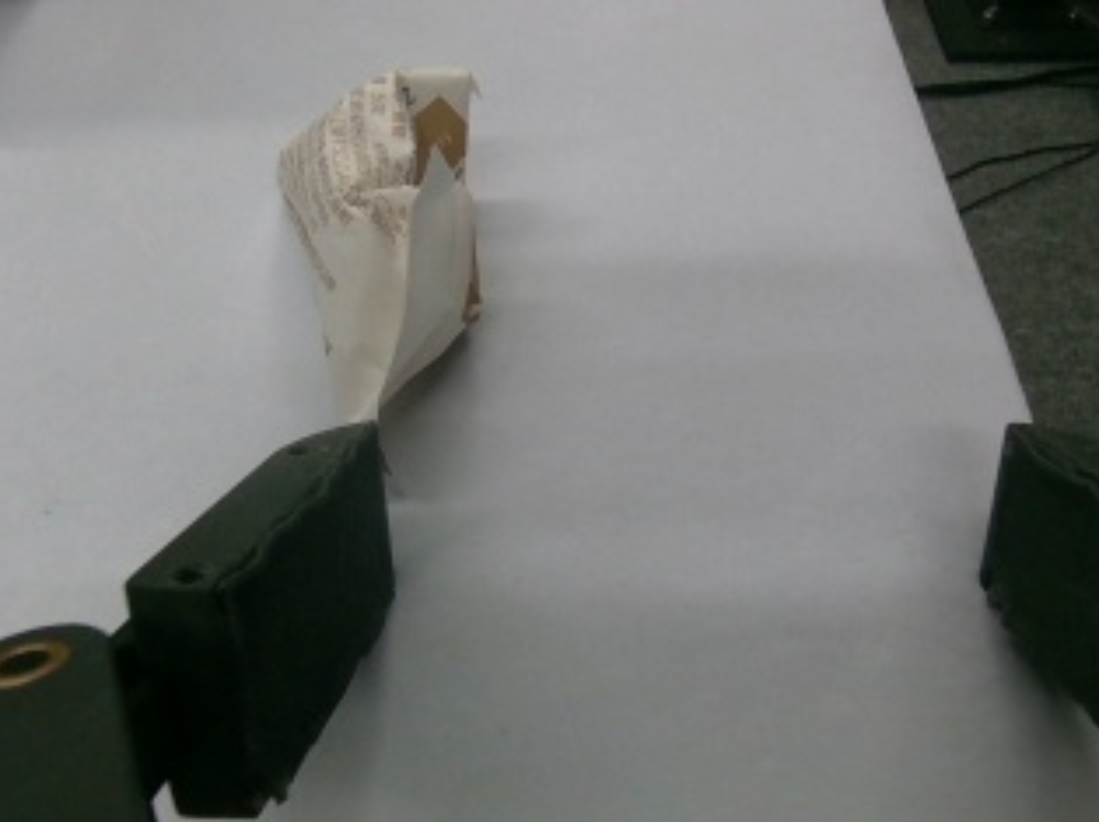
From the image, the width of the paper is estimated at 2.3cm.
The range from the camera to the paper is 9.7cm.
